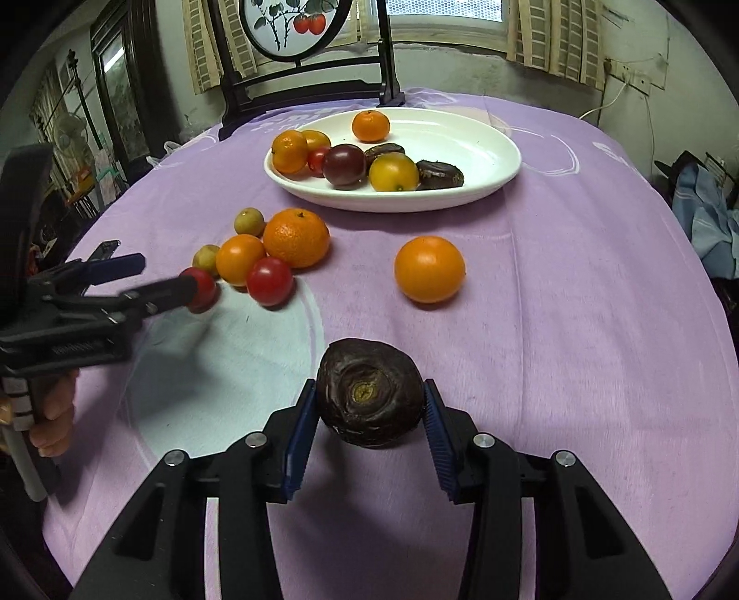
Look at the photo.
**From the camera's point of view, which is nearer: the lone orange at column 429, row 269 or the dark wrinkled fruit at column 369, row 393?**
The dark wrinkled fruit

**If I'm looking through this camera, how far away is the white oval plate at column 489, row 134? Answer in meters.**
0.261m

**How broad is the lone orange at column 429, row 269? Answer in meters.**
0.039m

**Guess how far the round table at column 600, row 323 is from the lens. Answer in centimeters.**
13.6cm

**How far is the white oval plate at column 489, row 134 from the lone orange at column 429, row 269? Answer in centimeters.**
24.5cm

